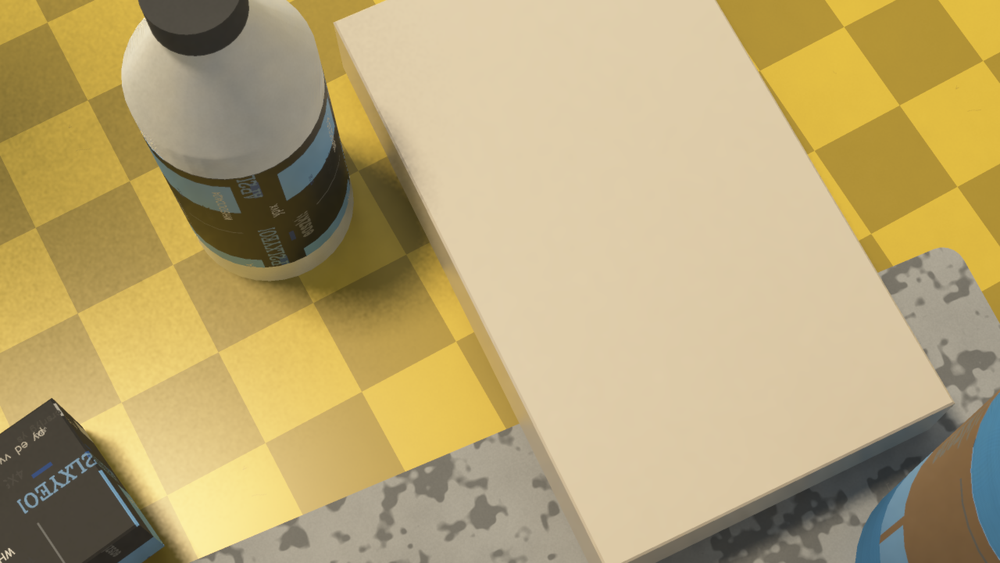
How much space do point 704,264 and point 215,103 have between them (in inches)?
7.16

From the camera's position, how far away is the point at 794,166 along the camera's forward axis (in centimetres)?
56.4

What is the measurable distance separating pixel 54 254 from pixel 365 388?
0.131 metres

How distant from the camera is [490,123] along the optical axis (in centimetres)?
57.1

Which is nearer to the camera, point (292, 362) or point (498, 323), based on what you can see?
point (498, 323)

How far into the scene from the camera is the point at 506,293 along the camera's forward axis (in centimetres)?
54.9

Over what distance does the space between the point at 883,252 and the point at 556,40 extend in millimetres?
147

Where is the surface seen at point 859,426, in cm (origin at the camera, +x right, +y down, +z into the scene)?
(12.1, 4.9, 53.3)

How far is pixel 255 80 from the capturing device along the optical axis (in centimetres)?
47.5

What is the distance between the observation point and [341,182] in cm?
56.7

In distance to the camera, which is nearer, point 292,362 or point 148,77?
point 148,77

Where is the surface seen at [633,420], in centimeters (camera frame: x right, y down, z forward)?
(4.5, 4.7, 53.4)

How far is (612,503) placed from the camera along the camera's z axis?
52.5cm

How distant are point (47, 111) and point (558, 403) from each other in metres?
0.239

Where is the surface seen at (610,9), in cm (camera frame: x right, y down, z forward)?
(4.1, -10.1, 58.6)

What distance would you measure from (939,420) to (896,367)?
4.5cm

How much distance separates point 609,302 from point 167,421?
168 millimetres

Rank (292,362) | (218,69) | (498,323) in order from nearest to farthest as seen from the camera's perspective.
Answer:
1. (218,69)
2. (498,323)
3. (292,362)

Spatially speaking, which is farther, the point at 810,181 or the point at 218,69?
the point at 810,181

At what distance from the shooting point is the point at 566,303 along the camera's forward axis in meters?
0.548

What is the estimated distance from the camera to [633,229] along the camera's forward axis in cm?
55.7

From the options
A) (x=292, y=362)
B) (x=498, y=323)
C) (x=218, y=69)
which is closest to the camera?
(x=218, y=69)

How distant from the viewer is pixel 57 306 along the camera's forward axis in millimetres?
592
